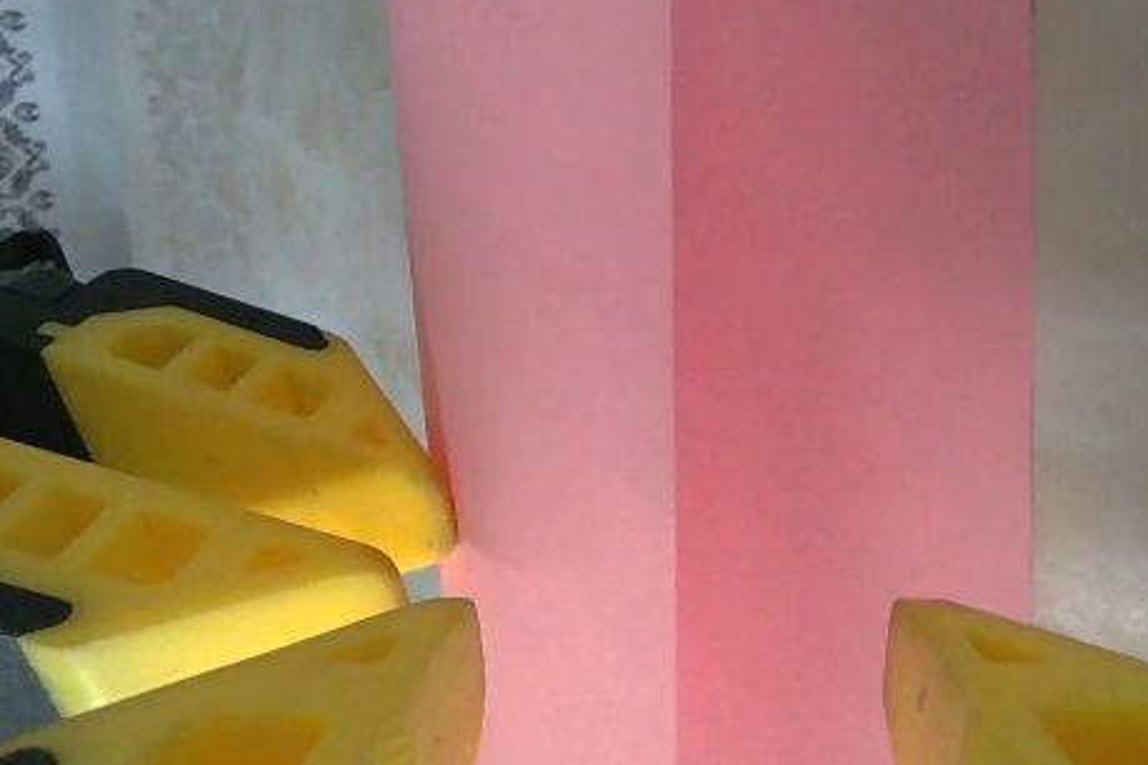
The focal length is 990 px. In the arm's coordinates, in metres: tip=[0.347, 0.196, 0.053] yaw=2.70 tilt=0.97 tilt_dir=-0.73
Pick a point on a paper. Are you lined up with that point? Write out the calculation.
Paper: at (721, 266)
Where the gripper would land if lowered straight down: (965, 532)
Gap right in the image ≈ -0.045 m
Gap up in the image ≈ 0.025 m
Image right, in the arm's axes = (cos(yaw), sin(yaw)) = (cos(2.70), sin(2.70)) = (-0.904, 0.427)
Image up, in the arm's axes = (-sin(yaw), cos(yaw)) = (-0.427, -0.904)
Move = gap right × image right + gap up × image up = -0.045 × (-0.904, 0.427) + 0.025 × (-0.427, -0.904) = (0.030, -0.042) m
New position = tip + move = (0.347, 0.196) + (0.030, -0.042) = (0.377, 0.154) m
Length of the move = √(0.030² + (-0.042)²) = 0.052 m
Lined up (within 0.02 m)? 0.052 ≥ 0.02, so no
